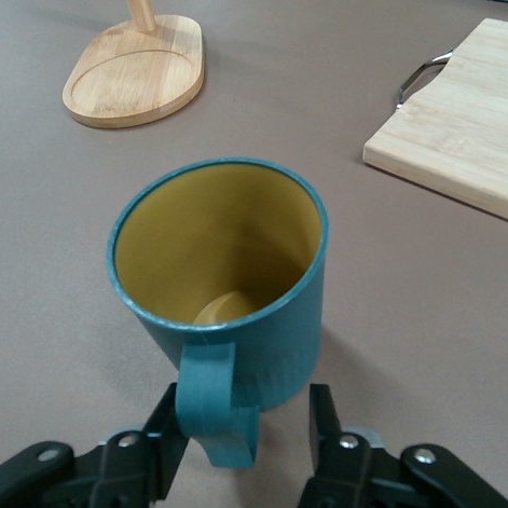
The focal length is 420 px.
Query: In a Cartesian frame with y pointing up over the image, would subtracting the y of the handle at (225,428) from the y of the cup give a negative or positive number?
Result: Positive.
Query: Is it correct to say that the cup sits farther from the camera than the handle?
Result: Yes.
